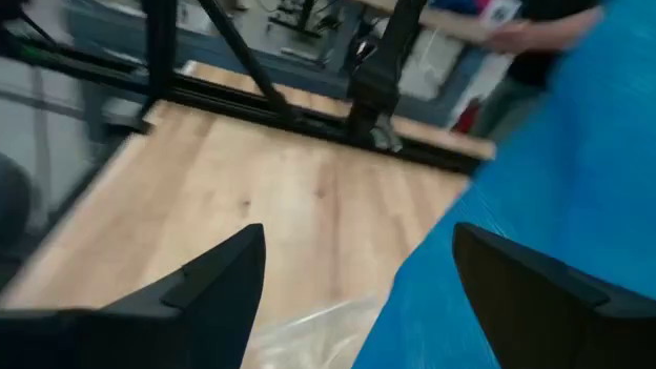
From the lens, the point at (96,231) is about 14.3 inches away.
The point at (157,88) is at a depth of 22.5 inches.
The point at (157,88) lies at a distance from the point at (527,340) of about 24.9 inches.
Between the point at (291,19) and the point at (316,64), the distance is 27.0 inches.
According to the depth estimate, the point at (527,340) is 2.9 inches from the camera.
